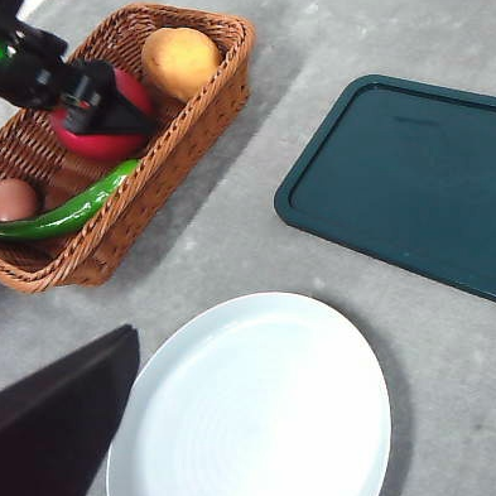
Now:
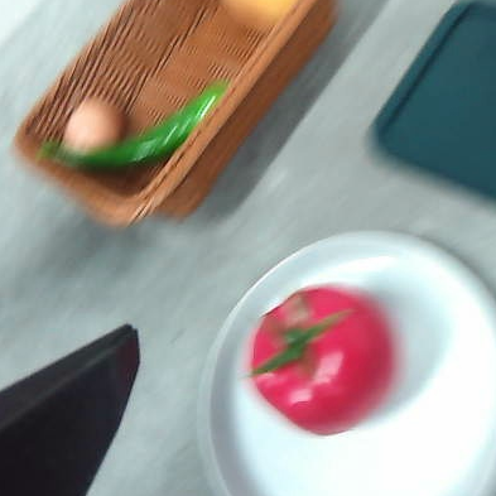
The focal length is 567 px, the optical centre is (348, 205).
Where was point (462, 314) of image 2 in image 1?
[351, 364]
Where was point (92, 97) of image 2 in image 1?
[6, 178]
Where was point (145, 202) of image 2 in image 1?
[54, 274]
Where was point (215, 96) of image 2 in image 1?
[127, 172]
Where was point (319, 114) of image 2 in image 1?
[229, 184]
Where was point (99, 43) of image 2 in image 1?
[17, 124]
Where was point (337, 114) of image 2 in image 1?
[245, 183]
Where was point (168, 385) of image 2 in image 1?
hidden
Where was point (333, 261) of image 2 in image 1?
[236, 322]
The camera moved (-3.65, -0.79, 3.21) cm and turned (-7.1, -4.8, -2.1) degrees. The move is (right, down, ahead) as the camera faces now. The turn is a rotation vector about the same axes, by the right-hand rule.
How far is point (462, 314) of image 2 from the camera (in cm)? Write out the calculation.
Same point in image 1: (351, 364)
Lens distortion: small
Without the rotation = (351, 364) rotated by (7.1, 4.8, 2.1) degrees = (394, 292)
Shift in x = 394 − 462 = -68 px
Pixels from centre = 394 − 348 = 46 px
Depth = (focal length × move right − pixels from centre × move ahead) / shift = (567 × (-3.65) − 46 × 3.21) / (-68) = (-2069.55 − 147.66) / (-68) = -2217.21 / (-68) = 32.6 cm
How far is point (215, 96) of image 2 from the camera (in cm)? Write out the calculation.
Same point in image 1: (127, 172)
Lens distortion: small
Without the rotation = (127, 172) rotated by (7.1, 4.8, 2.1) degrees = (180, 95)
Shift in x = 180 − 215 = -35 px
Pixels from centre = 180 − 348 = -168 px
Depth = (focal length × move right − pixels from centre × move ahead) / shift = (567 × (-3.65) − (-168) × 3.21) / (-35) = (-2069.55 − (-539.28)) / (-35) = -1530.27 / (-35) = 43.7 cm
